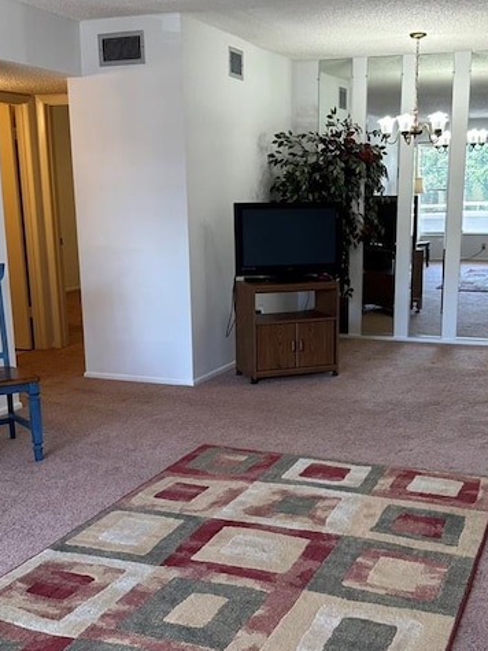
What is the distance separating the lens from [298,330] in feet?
18.4

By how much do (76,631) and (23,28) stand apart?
12.8 feet

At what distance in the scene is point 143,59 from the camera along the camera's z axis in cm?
528

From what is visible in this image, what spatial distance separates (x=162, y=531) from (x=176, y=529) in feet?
0.18

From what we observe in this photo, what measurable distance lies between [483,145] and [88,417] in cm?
417

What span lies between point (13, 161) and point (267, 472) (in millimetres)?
3873

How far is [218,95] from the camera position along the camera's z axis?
18.8 ft

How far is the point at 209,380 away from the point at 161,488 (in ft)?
7.03

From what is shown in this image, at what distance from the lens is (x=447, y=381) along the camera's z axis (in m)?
5.48

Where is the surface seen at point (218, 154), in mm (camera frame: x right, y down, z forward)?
(-181, -1264, 5747)

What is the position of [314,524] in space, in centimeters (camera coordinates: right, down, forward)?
(29, 83, 312)

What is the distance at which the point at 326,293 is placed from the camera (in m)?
5.73

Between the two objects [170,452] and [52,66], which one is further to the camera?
[52,66]

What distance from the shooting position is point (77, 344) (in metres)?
6.98

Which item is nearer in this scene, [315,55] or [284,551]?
[284,551]

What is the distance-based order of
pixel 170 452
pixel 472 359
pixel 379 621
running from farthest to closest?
pixel 472 359 > pixel 170 452 > pixel 379 621

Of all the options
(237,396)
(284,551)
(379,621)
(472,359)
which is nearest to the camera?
(379,621)

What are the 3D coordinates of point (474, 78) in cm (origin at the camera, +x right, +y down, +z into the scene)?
(200, -213, 661)

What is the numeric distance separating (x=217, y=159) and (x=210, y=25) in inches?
35.9

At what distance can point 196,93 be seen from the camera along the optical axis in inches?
212

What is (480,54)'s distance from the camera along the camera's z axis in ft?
21.4

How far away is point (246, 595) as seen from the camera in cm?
258

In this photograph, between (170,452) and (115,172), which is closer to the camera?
(170,452)
